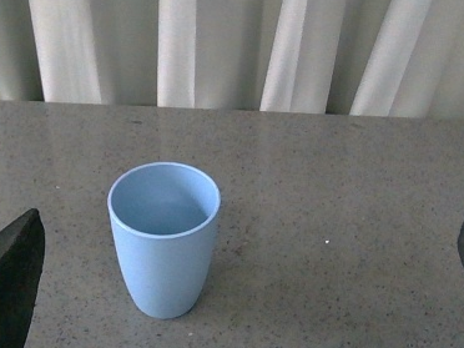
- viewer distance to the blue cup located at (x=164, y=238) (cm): 30.9
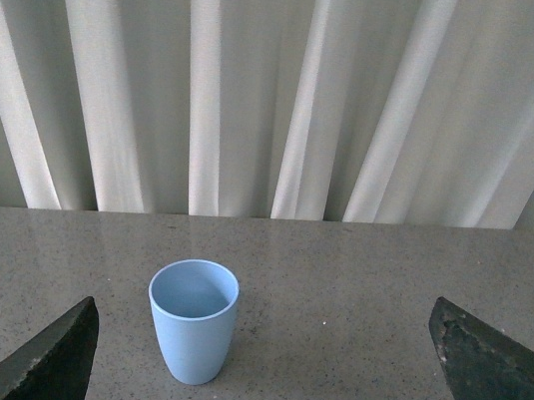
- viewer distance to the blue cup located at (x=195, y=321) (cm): 31.0
